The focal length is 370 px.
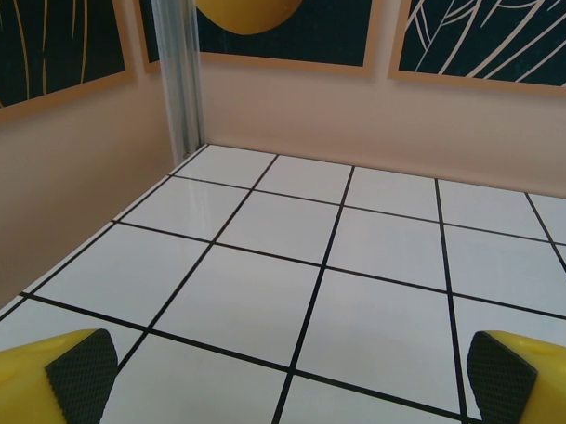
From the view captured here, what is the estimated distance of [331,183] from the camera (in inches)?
16.77

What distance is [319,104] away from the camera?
479 millimetres

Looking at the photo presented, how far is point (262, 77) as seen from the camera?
48.2 centimetres

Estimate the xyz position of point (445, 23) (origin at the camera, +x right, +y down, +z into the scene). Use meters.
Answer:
(0.176, -0.204, 0.393)

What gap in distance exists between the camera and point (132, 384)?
0.694ft

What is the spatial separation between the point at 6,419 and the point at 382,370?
205 mm

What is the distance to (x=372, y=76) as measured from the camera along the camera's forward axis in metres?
0.442

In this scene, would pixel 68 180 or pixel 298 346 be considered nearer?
pixel 298 346

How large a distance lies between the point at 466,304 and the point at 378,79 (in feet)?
0.941

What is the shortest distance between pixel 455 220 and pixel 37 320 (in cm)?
36.7

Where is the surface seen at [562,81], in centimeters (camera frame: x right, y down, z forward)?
(29.9, -14.0, 38.7)

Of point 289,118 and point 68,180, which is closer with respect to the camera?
point 68,180

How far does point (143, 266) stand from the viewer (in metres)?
0.297

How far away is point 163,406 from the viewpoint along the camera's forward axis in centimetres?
20.2

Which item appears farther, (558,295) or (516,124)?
(516,124)

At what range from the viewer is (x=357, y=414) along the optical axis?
7.90 inches

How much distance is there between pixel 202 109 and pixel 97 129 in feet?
0.589
